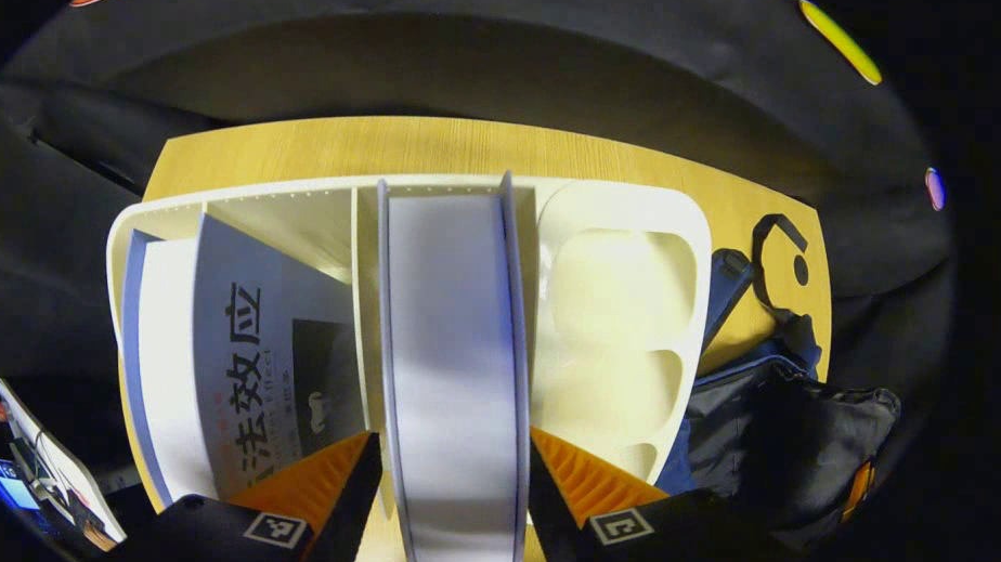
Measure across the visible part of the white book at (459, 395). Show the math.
Actual span ~ 4.4 cm
Endpoints: (384, 399), (528, 392)
Span in pixels = sqrt((528 - 384)**2 + (399 - 392)**2) = 144 px
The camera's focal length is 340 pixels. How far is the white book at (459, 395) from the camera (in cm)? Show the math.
Depth = focal length * actual span / span in pixels = 340 * 4.4 / 144 = 10.4 cm
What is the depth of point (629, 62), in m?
0.191
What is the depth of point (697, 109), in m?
0.227
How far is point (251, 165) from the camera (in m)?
0.320
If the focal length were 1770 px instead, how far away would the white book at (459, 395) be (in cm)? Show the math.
Depth = focal length * actual span / span in pixels = 1770 * 4.4 / 144 = 54.1 cm
